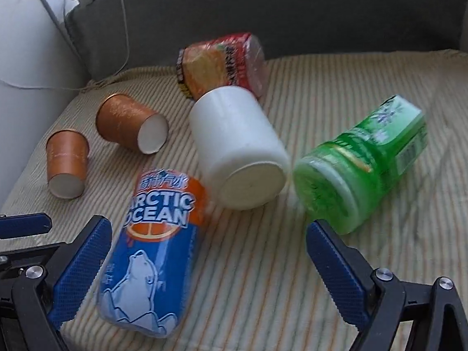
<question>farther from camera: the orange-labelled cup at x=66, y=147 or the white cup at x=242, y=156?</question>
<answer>The orange-labelled cup</answer>
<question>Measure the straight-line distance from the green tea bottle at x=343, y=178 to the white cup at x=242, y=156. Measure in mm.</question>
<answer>69 millimetres</answer>
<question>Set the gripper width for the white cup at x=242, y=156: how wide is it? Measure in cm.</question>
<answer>7 centimetres</answer>
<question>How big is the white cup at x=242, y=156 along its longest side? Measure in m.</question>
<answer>0.11 metres</answer>
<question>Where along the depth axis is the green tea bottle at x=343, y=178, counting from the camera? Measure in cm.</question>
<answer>13 centimetres</answer>
